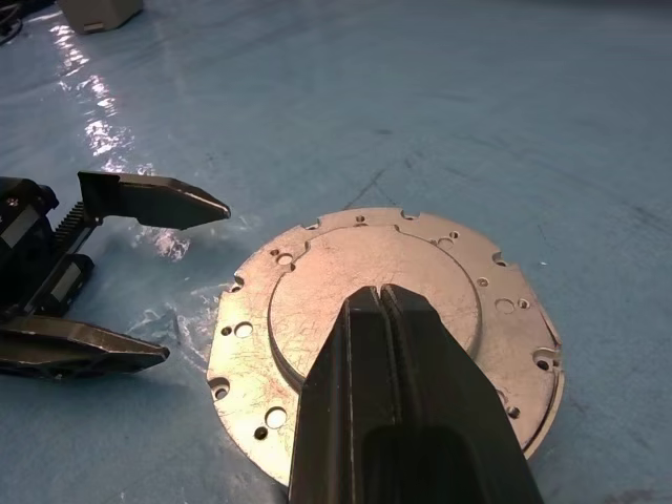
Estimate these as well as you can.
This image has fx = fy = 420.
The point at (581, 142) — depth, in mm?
About 226 mm
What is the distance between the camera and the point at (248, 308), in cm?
About 12.0 cm
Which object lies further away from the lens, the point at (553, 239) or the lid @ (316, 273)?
The point at (553, 239)
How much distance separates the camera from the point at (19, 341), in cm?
About 13.8 cm
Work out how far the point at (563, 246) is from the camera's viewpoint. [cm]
About 17.8 cm
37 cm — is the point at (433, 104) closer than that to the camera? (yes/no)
Yes
